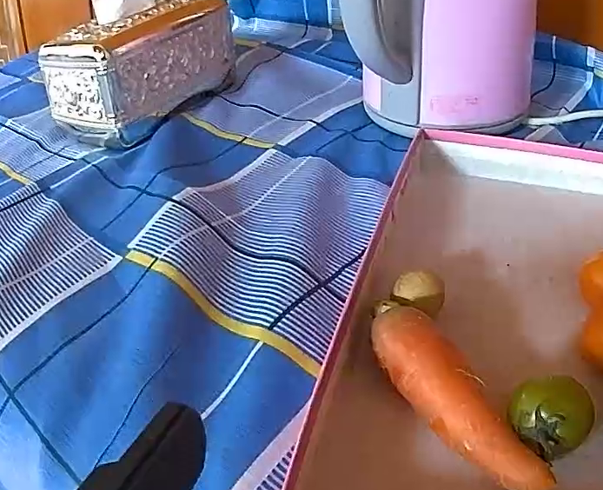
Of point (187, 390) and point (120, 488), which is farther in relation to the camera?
point (187, 390)

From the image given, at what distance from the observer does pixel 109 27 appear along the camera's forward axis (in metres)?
0.423

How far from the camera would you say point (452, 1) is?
33.0cm

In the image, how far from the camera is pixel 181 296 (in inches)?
10.59

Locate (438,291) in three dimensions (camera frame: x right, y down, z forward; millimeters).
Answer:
(61, 21, 234)

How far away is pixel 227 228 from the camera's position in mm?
328

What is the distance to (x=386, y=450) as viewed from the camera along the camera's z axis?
0.190 meters

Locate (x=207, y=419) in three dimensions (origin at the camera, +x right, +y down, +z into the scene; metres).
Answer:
(-0.042, 0.072, 0.215)

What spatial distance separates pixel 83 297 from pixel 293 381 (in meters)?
0.142

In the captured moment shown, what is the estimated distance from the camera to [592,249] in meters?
0.276

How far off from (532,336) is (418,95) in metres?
0.213

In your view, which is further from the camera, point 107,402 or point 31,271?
point 31,271

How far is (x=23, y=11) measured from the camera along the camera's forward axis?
44.44 inches

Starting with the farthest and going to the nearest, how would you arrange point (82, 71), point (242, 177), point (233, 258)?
point (82, 71), point (242, 177), point (233, 258)

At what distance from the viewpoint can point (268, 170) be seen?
0.387 m

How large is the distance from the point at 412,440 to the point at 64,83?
1.376ft

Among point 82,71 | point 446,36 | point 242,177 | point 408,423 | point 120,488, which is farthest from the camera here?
point 82,71

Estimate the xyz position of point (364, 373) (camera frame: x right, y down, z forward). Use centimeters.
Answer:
(2.5, 5.3, 21.6)

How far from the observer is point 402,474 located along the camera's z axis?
0.596 feet

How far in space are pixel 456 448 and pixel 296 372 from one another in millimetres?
77

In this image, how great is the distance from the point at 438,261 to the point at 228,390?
0.130 meters

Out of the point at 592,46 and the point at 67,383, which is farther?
the point at 592,46

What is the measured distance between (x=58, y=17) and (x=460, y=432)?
1211 millimetres
